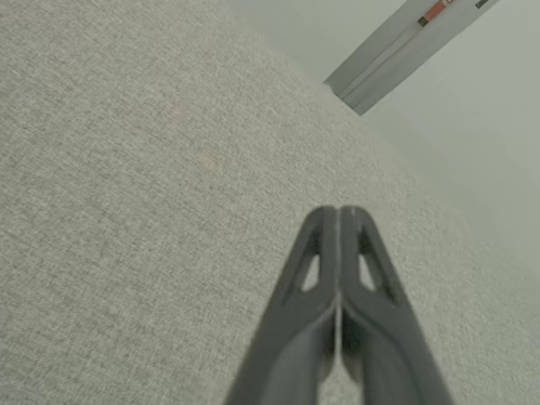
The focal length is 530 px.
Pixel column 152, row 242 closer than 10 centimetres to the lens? no
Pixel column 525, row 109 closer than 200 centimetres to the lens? yes
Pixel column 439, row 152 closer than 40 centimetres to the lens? no
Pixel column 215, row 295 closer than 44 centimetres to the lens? yes
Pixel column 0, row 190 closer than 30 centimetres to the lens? yes
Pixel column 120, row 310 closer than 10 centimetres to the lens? no
